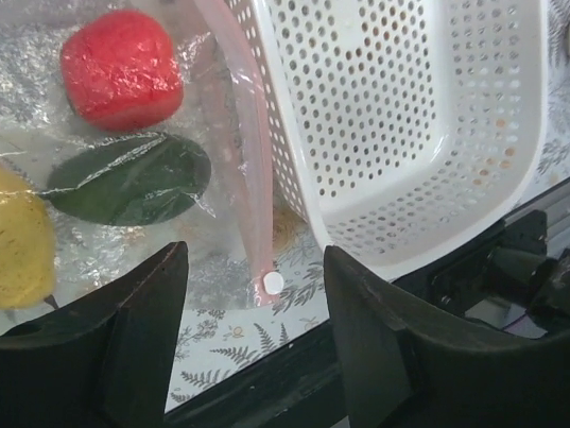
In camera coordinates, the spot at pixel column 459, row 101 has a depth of 15.9 in.
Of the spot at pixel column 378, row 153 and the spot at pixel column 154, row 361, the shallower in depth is the spot at pixel column 154, row 361.
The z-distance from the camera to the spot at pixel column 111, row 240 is 11.3 in.
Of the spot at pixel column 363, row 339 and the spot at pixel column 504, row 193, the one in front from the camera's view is the spot at pixel column 363, row 339.
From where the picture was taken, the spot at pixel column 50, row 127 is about 9.9 in away.
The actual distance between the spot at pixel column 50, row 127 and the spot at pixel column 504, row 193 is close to 13.8 in.
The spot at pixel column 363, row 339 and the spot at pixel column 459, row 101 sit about 14.5 in from each other.
